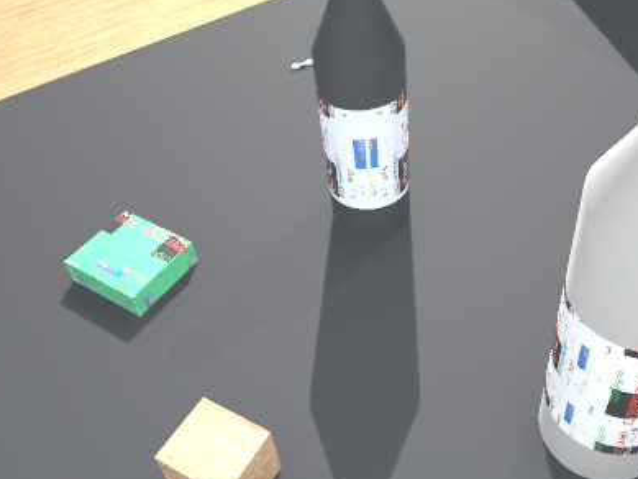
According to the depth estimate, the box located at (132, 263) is 0.663 metres from the camera.
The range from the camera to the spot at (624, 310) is 0.376 metres.
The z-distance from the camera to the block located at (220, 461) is 0.493 metres.
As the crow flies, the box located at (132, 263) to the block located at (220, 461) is 0.235 metres.
